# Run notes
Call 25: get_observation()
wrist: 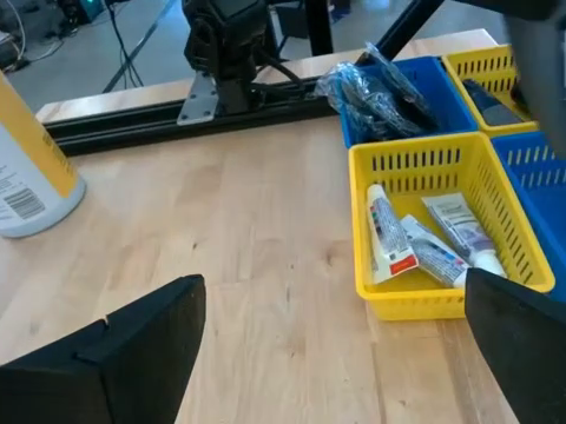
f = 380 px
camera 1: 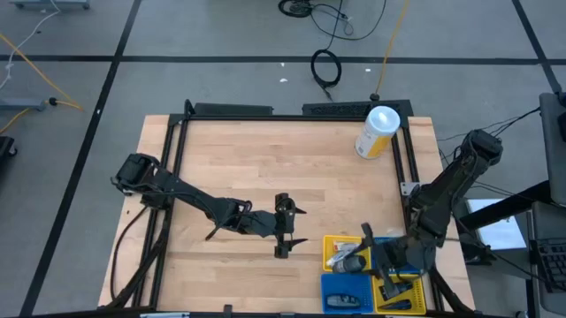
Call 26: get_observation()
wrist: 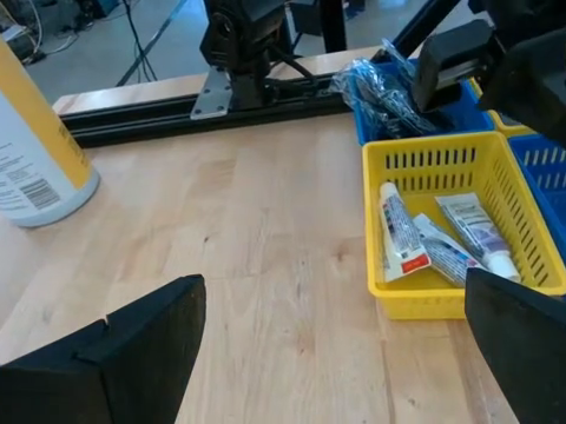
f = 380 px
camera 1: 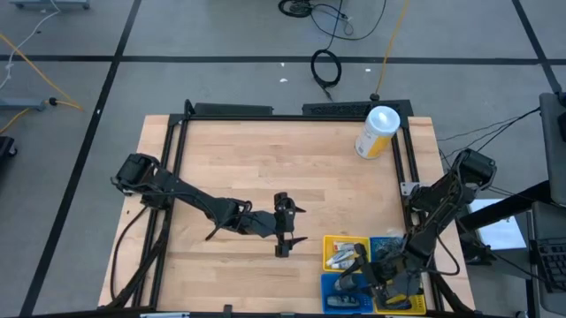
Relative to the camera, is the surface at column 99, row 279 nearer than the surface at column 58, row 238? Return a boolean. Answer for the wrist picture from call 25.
true
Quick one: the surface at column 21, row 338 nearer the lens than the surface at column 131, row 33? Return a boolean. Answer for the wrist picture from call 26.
true
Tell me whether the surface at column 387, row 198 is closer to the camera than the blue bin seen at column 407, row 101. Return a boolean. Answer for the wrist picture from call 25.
true
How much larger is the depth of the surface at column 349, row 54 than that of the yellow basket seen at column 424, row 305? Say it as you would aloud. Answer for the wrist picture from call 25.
thirty-five centimetres
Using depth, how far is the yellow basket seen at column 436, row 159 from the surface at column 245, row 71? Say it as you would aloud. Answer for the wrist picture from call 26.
twenty-six centimetres
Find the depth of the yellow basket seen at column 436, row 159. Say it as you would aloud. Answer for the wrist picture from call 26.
thirty-two centimetres
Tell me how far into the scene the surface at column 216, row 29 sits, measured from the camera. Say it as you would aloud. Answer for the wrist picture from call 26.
forty-three centimetres
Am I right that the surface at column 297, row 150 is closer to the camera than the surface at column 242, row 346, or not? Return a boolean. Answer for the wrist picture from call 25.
false
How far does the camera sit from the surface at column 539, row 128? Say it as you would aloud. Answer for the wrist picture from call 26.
twenty-one centimetres
